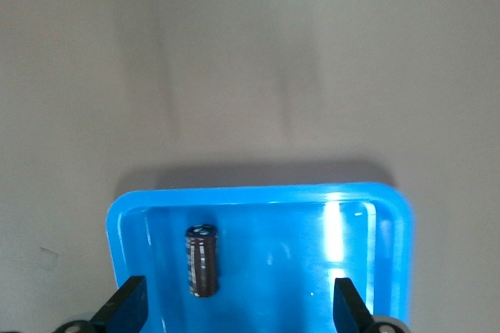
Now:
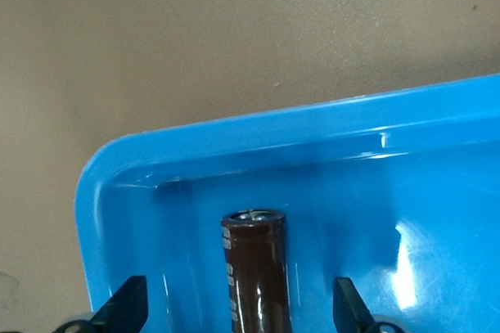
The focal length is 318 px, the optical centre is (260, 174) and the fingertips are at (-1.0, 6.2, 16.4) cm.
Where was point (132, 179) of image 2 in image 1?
[137, 210]
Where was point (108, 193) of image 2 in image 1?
[125, 218]
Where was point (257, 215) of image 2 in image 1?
[203, 231]
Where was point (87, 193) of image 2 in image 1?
[114, 217]
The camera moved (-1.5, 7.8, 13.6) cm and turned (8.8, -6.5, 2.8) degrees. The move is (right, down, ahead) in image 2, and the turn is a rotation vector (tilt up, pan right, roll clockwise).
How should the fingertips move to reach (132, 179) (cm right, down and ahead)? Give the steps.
In image 1: (137, 210)
Lens distortion: small
Without the rotation = (137, 210) rotated by (-8.8, 6.5, -2.8) degrees = (177, 264)
Parallax in y = 264 - 179 = 85 px
Pixels from centre = 264 - 174 = 90 px
Depth = (focal length * move down - pixels from centre * move ahead) / parallax = (318 * 7.8 - 90 * 13.6) / 85 = (2480.4 - 1224) / 85 = 1256.4 / 85 = 14.8 cm
Right of the camera = (x - centre x) * depth / focal length = (132 - 260) * 14.8 / 318 = -6.0 cm
Down from the camera = (y - centre y) * depth / focal length = (179 - 174) * 14.8 / 318 = 0.2 cm
From the fingertips = (right, down, depth) - fingertips = (-6.0, 0.2, 14.8) - (-1.0, 6.2, 16.4) = (-5.0, -6.0, -1.6) cm
Between the fingers? no
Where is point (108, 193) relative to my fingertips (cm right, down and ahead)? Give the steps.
In image 1: (125, 218)
Lens distortion: small
Without the rotation = (125, 218) rotated by (-8.8, 6.5, -2.8) degrees = (165, 272)
Parallax in y = 272 - 193 = 79 px
Pixels from centre = 272 - 174 = 98 px
Depth = (focal length * move down - pixels from centre * move ahead) / parallax = (318 * 7.8 - 98 * 13.6) / 79 = (2480.4 - 1332.8) / 79 = 1147.6 / 79 = 14.5 cm
Right of the camera = (x - centre x) * depth / focal length = (108 - 260) * 14.5 / 318 = -6.9 cm
Down from the camera = (y - centre y) * depth / focal length = (193 - 174) * 14.5 / 318 = 0.9 cm
From the fingertips = (right, down, depth) - fingertips = (-6.9, 0.9, 14.5) - (-1.0, 6.2, 16.4) = (-5.9, -5.3, -1.9) cm
Between the fingers? no
